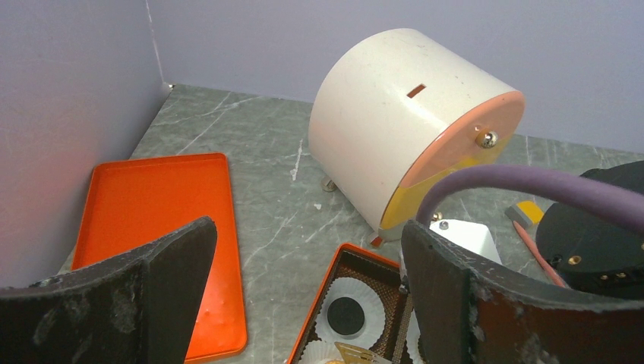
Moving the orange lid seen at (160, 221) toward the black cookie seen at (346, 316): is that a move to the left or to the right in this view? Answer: right
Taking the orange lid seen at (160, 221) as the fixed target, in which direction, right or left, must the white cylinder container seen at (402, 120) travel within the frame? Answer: left
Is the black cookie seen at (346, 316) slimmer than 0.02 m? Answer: no
